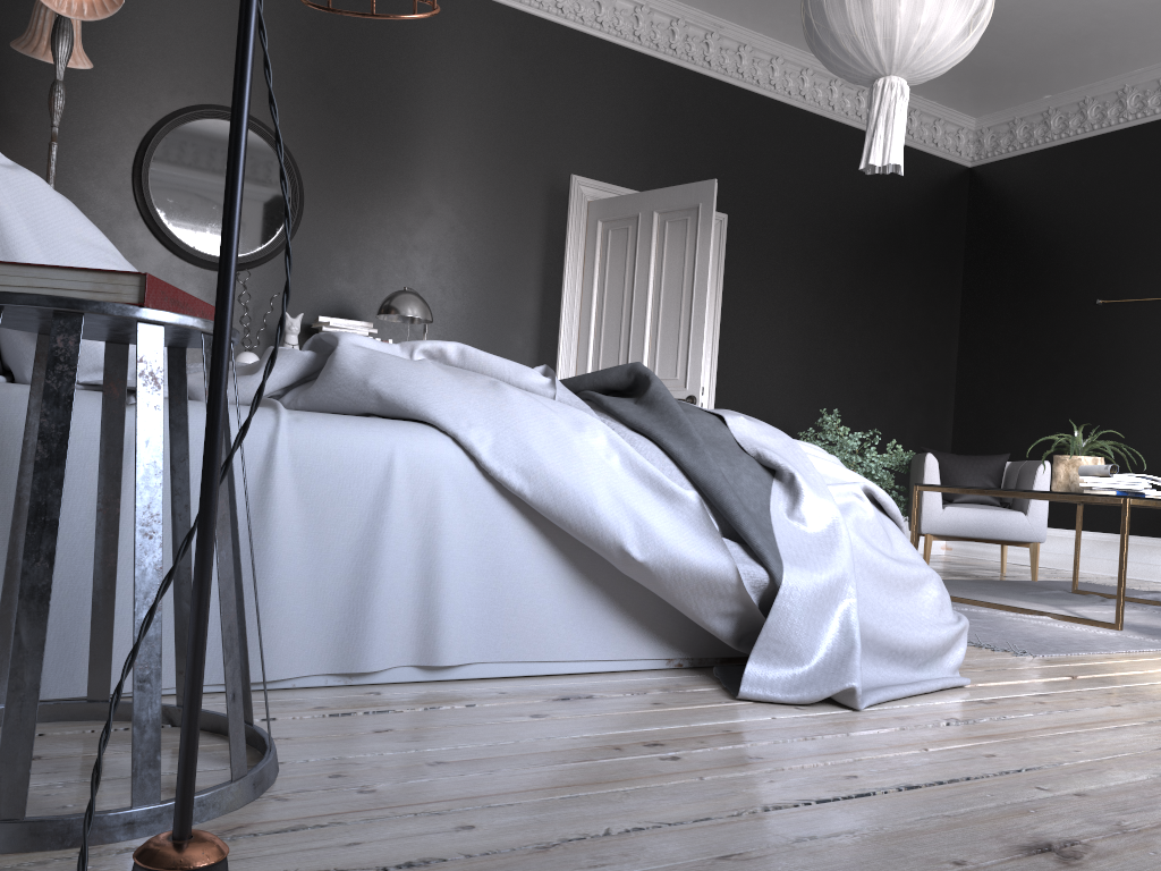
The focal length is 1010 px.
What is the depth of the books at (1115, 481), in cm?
462.3
